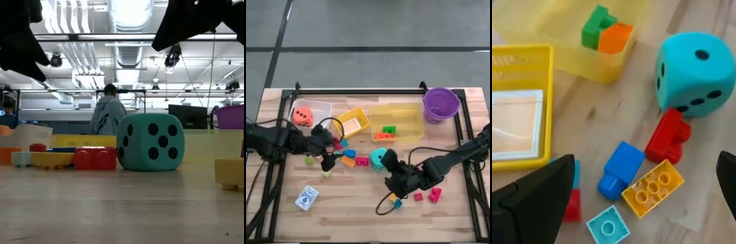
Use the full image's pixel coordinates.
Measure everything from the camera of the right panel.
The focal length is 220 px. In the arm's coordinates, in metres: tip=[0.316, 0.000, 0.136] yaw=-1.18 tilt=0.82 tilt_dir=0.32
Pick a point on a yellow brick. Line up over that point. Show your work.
Yellow brick: at (654, 188)
Spot straight below the gripper: (626, 200)
Offset right in the picture ≈ 0.032 m
Offset up in the picture ≈ 0.014 m
Picture right, in the arm's axes = (cos(yaw), sin(yaw)) = (cos(-1.18), sin(-1.18)) = (0.381, -0.925)
Picture up, in the arm's axes = (-sin(yaw), cos(yaw)) = (0.925, 0.381)
Move = offset right * picture right + offset up * picture up = 0.032 * (0.381, -0.925) + 0.014 * (0.925, 0.381) = (0.025, -0.024) m
Target = tip + move = (0.316, 0.000) + (0.025, -0.024) = (0.341, -0.024) m
Distance to move = sqrt(0.025^2 + (-0.024)^2) = 0.035 m
Lined up to begin with (within 0.02 m)? 0.035 >= 0.02, so no
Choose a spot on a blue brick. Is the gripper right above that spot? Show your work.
Blue brick: at (621, 167)
Spot straight below the gripper: (626, 200)
Offset right in the picture ≈ -0.006 m
Offset up in the picture ≈ 0.033 m
Picture right, in the arm's axes = (cos(yaw), sin(yaw)) = (cos(-1.18), sin(-1.18)) = (0.381, -0.925)
Picture up, in the arm's axes = (-sin(yaw), cos(yaw)) = (0.925, 0.381)
Move = offset right * picture right + offset up * picture up = -0.006 * (0.381, -0.925) + 0.033 * (0.925, 0.381) = (0.028, 0.018) m
Target = tip + move = (0.316, 0.000) + (0.028, 0.018) = (0.344, 0.018) m
Distance to move = sqrt(0.028^2 + 0.018^2) = 0.033 m
Lined up (within 0.02 m)? 0.033 >= 0.02, so no
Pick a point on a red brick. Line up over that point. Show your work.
Red brick: at (669, 136)
Spot straight below the gripper: (626, 200)
Offset right in the picture ≈ 0.050 m
Offset up in the picture ≈ 0.070 m
Picture right, in the arm's axes = (cos(yaw), sin(yaw)) = (cos(-1.18), sin(-1.18)) = (0.381, -0.925)
Picture up, in the arm's axes = (-sin(yaw), cos(yaw)) = (0.925, 0.381)
Move = offset right * picture right + offset up * picture up = 0.050 * (0.381, -0.925) + 0.070 * (0.925, 0.381) = (0.084, -0.020) m
Target = tip + move = (0.316, 0.000) + (0.084, -0.020) = (0.400, -0.020) m
Distance to move = sqrt(0.084^2 + (-0.020)^2) = 0.086 m
Lined up to begin with (within 0.02 m)? 0.086 >= 0.02, so no
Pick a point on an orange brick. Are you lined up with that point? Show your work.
Orange brick: at (615, 40)
Spot straight below the gripper: (626, 200)
Offset right in the picture ≈ -0.017 m
Offset up in the picture ≈ 0.188 m
Picture right, in the arm's axes = (cos(yaw), sin(yaw)) = (cos(-1.18), sin(-1.18)) = (0.381, -0.925)
Picture up, in the arm's axes = (-sin(yaw), cos(yaw)) = (0.925, 0.381)
Move = offset right * picture right + offset up * picture up = -0.017 * (0.381, -0.925) + 0.188 * (0.925, 0.381) = (0.167, 0.087) m
Target = tip + move = (0.316, 0.000) + (0.167, 0.087) = (0.483, 0.087) m
Distance to move = sqrt(0.167^2 + 0.087^2) = 0.188 m
Lined up (within 0.02 m)? 0.188 >= 0.02, so no
